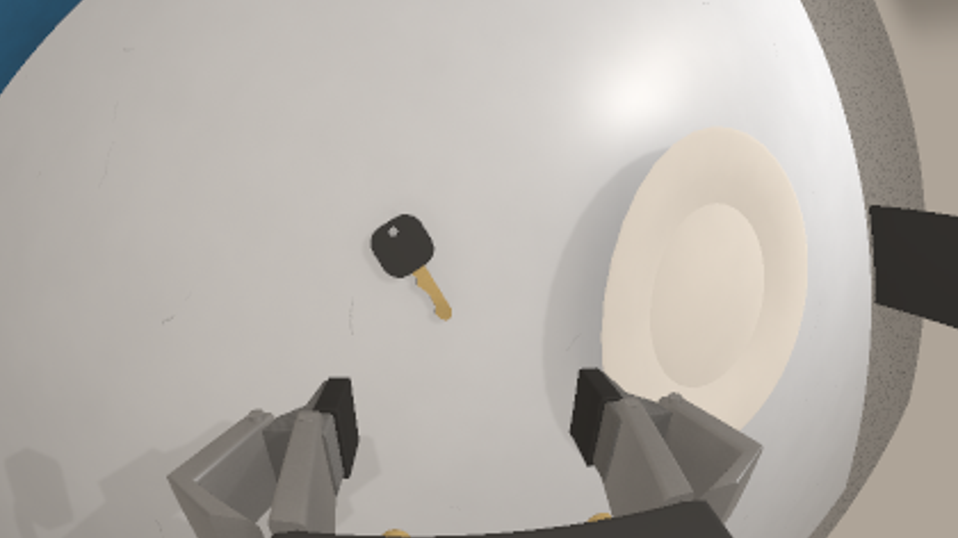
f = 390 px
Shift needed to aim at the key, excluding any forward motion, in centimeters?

Left by 2.1 centimeters and up by 3.9 centimeters

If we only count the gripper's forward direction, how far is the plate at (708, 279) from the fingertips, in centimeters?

8.6 centimeters

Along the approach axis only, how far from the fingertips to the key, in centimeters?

5.8 centimeters

